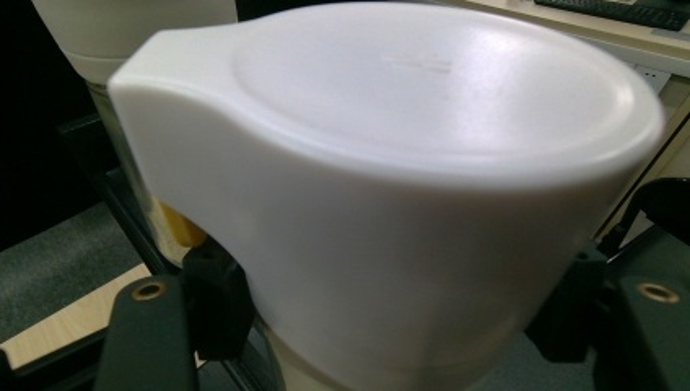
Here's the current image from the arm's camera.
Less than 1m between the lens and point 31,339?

Yes.

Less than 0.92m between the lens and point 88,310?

Yes.

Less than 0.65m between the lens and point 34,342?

Yes.

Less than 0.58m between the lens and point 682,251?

No.

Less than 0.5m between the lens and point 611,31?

No.

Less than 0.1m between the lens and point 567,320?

Yes.

